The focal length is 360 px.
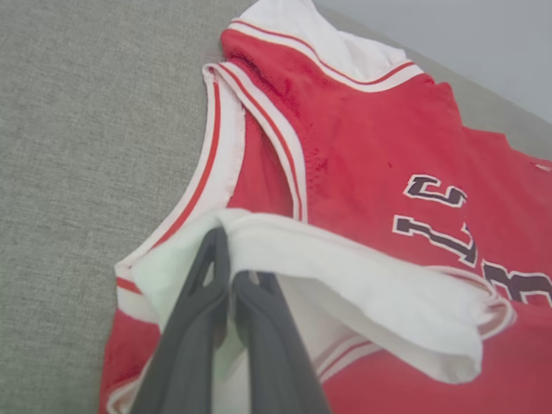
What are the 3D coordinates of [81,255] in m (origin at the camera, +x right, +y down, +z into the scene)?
(-0.083, 0.020, 0.147)

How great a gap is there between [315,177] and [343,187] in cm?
2.1

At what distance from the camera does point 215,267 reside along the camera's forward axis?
0.283 feet

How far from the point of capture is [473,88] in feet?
1.423

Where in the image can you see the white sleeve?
[364, 289]

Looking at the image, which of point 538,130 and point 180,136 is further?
point 538,130

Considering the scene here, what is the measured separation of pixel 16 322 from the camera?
12.6cm

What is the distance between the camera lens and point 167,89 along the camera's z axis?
0.212 m

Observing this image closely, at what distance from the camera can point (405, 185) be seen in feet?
0.815

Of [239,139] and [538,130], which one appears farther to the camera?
[538,130]

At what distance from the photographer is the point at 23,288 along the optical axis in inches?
5.20

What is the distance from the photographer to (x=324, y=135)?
0.235 meters

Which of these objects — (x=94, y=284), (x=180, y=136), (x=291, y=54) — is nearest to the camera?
(x=94, y=284)

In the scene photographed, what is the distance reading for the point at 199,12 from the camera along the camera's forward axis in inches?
10.55

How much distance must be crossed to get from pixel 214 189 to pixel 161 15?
5.76 inches

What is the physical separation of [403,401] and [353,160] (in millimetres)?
140

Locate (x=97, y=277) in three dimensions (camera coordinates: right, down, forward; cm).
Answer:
(-7.5, 3.0, 14.6)

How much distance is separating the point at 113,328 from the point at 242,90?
0.507 feet
